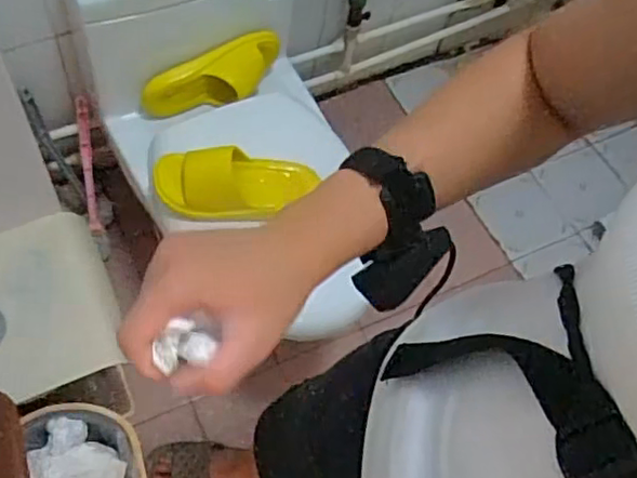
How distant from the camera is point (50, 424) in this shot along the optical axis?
980 millimetres

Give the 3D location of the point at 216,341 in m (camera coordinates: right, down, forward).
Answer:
(-0.058, 0.057, 0.364)

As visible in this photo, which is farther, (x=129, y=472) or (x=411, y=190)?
(x=129, y=472)

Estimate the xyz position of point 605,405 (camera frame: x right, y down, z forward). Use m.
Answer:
(0.135, 0.079, 0.338)

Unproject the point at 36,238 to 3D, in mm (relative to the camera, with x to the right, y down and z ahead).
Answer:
(-472, -1, 1037)

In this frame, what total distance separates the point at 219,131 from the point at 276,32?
0.21 metres

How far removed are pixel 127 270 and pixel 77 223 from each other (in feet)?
1.11

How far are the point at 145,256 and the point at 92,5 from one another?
24.90 inches

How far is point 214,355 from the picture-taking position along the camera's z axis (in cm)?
35.7

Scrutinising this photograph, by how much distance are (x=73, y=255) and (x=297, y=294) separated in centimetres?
79.9

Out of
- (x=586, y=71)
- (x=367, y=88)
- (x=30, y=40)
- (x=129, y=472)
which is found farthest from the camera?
(x=367, y=88)

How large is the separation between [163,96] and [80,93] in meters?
0.21

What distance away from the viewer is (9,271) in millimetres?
1003

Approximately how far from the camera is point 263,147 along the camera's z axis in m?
1.22

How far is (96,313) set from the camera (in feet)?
3.38

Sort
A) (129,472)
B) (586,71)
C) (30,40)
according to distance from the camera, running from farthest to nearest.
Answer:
(30,40) → (129,472) → (586,71)

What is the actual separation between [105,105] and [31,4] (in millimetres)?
205

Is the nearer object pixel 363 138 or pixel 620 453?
pixel 620 453

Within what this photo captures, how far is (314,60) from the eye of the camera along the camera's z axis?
1.47 metres

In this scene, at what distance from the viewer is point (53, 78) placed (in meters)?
1.16

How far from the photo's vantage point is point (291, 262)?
37.5 cm

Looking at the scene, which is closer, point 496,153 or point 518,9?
point 496,153

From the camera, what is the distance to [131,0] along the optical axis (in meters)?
0.97
